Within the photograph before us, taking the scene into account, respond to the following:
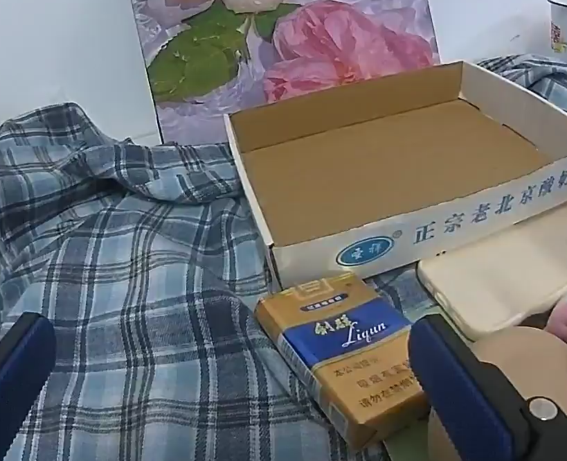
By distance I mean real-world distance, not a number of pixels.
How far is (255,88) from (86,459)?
1.122 ft

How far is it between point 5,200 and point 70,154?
0.09 meters

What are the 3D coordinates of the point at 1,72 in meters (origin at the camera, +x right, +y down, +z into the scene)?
(-0.336, -0.186, 0.403)

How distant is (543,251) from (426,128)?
0.537ft

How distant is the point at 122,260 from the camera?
270 millimetres

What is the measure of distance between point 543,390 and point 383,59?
0.35 m

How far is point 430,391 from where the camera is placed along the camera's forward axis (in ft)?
0.33

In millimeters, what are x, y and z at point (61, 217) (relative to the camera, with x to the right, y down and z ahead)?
(-185, -8, 321)

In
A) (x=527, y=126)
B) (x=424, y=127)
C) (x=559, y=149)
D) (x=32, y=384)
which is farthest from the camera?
(x=424, y=127)

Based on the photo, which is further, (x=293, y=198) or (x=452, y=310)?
(x=293, y=198)

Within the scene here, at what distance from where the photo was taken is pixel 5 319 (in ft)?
0.73

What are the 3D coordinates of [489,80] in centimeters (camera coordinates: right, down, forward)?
(19.0, -12.9, 33.4)

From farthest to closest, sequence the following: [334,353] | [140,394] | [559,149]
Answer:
1. [559,149]
2. [140,394]
3. [334,353]

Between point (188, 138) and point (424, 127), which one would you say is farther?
point (188, 138)

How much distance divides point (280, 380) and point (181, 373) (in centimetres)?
5.4

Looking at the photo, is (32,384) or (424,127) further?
(424,127)

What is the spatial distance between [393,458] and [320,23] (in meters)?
0.37

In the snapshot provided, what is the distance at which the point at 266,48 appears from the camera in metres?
0.38

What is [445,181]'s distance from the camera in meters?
0.29

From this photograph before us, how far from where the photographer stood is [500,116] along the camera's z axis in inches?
13.15

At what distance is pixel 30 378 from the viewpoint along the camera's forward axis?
8.4cm

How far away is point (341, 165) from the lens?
32.7 centimetres

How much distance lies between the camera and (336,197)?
0.30 m
